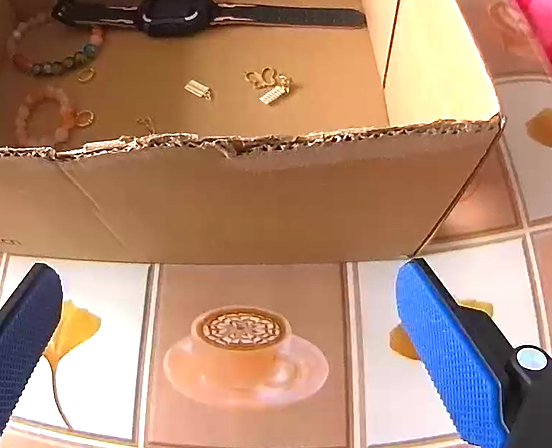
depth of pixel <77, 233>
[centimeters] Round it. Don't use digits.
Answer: eighteen centimetres
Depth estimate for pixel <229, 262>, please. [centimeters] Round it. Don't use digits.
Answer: twenty-two centimetres
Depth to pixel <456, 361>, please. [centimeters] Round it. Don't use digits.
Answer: nine centimetres
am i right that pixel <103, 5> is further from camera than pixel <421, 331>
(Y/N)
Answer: Y
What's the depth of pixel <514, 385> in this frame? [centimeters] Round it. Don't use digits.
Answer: seven centimetres
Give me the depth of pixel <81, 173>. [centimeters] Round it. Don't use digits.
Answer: thirteen centimetres
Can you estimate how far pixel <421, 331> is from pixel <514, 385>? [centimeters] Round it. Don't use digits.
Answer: three centimetres
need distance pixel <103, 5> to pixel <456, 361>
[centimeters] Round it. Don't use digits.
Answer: thirty-three centimetres
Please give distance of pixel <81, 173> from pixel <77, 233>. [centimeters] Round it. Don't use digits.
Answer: six centimetres
